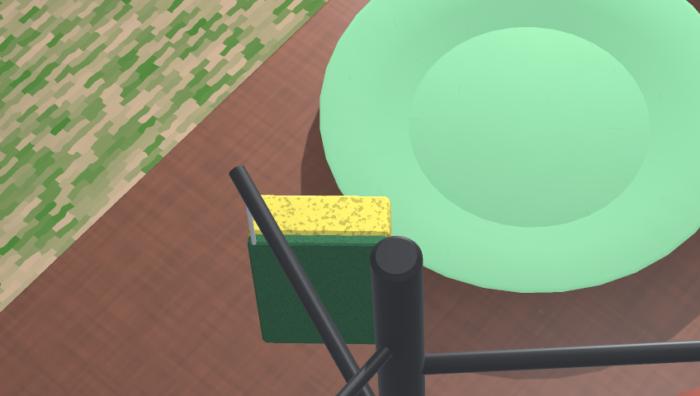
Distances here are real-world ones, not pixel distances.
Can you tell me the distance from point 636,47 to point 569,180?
106 millimetres

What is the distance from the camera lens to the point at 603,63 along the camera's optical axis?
1.195m

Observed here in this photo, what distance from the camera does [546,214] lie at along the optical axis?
1.140 meters

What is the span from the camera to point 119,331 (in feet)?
3.658

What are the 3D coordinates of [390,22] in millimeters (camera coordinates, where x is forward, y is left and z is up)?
(1203, -25, 111)

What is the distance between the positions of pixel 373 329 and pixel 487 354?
0.925ft

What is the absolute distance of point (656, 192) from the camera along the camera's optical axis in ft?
3.734

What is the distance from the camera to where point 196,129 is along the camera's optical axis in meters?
1.187

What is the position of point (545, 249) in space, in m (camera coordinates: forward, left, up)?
(1.120, -0.115, -0.030)

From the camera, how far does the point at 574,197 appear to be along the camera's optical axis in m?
1.145

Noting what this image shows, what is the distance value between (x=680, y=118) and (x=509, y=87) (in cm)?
10.8

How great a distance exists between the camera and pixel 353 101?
1.174m

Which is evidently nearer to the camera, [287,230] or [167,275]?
[287,230]

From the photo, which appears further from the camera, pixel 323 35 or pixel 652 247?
pixel 323 35

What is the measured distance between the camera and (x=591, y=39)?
1.205 metres

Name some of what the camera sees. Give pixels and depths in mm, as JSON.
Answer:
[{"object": "plate", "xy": [522, 134], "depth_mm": 1170}]

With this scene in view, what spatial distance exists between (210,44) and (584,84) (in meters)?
1.087
